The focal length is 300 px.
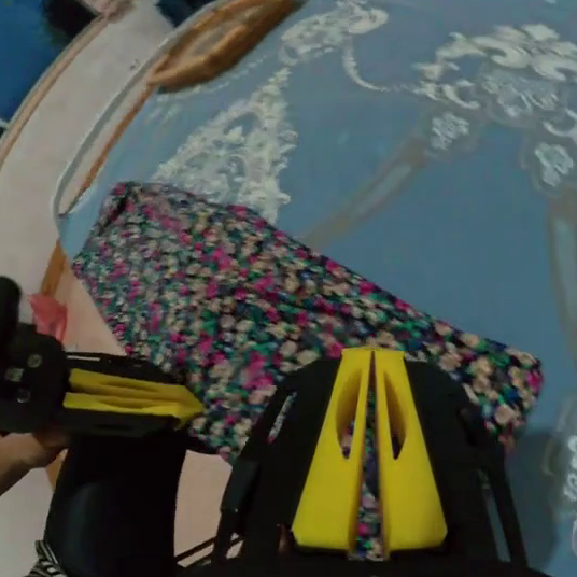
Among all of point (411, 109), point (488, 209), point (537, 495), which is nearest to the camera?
point (537, 495)

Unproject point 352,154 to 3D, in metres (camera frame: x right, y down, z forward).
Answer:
(0.099, -0.238, 0.510)

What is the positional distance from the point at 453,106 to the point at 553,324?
41.2 centimetres

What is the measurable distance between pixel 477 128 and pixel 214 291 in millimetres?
502

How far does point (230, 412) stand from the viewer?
1.319 feet

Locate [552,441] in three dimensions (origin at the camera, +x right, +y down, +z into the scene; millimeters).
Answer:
(283, 156, 210)

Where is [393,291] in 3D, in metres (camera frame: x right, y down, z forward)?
(0.135, 0.000, 0.381)

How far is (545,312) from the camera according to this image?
0.267 metres

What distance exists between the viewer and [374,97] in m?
0.543

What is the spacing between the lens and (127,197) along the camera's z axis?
80.2 cm

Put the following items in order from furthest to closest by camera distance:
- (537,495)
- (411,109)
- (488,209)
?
(411,109) → (488,209) → (537,495)

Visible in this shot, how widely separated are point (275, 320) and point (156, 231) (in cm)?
41.8

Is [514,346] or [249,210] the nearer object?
[514,346]

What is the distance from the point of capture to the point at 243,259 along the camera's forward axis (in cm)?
50.5

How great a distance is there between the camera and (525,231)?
0.312 m

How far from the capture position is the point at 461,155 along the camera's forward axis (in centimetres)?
40.1

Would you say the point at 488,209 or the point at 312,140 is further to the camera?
the point at 312,140

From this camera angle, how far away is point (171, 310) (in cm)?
55.8

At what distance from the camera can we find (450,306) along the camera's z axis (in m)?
0.334

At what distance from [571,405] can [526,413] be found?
6.5 cm

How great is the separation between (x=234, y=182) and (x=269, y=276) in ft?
0.980

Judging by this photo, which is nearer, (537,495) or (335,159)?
(537,495)

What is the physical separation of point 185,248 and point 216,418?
325 millimetres
